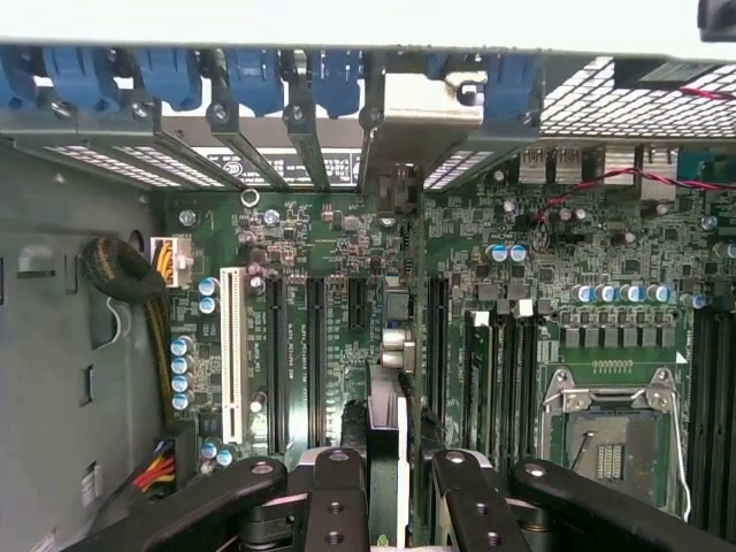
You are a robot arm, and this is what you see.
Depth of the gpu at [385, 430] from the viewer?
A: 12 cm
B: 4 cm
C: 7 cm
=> A
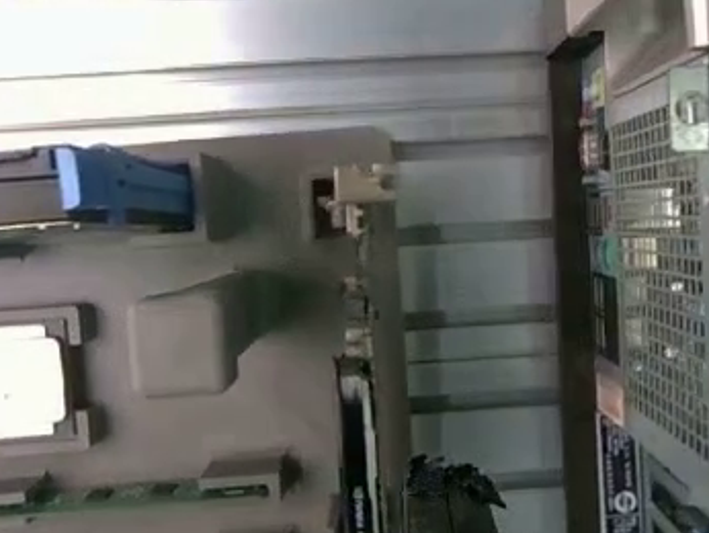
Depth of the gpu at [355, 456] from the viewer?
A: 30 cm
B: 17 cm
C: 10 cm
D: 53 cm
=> A
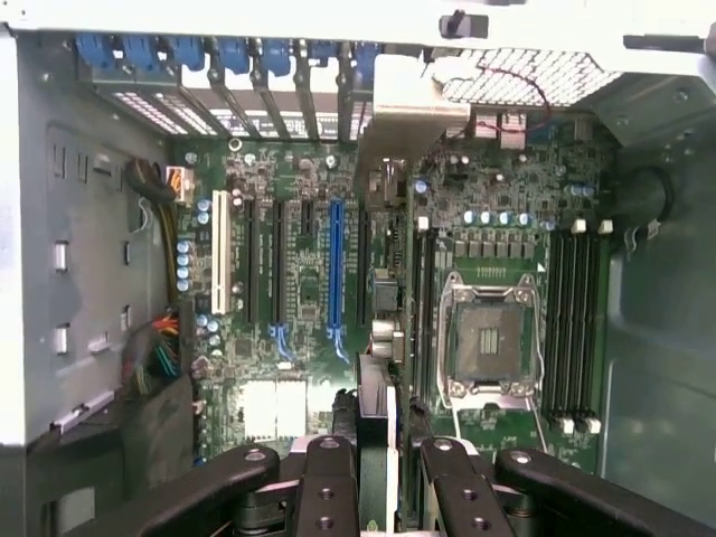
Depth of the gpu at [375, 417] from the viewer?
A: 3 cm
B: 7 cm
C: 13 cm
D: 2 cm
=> C
